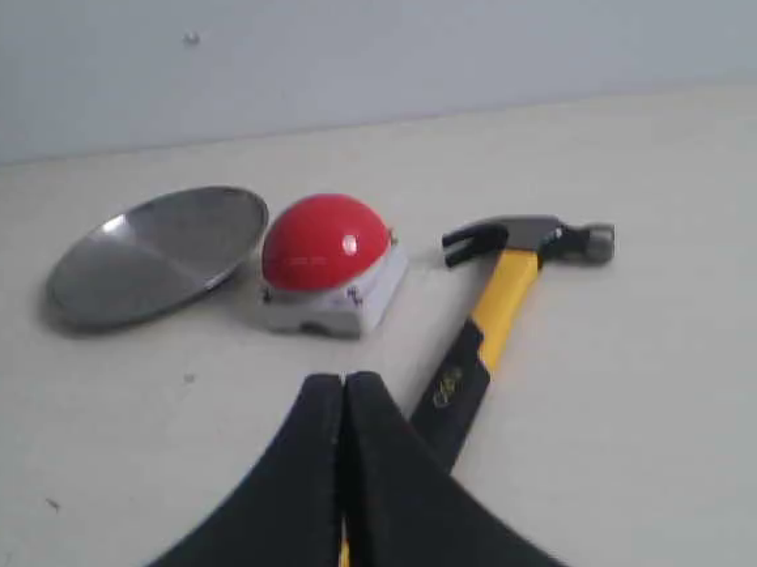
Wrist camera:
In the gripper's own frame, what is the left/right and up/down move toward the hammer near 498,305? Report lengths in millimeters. The gripper should go 100 millimeters right and 100 millimeters down.
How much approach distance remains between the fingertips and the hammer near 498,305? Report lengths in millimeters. 253 millimeters ahead.
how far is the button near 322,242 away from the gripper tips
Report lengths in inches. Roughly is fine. Roughly 12 inches.
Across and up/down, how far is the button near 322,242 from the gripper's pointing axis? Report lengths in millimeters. It's 8 millimeters left and 77 millimeters down.
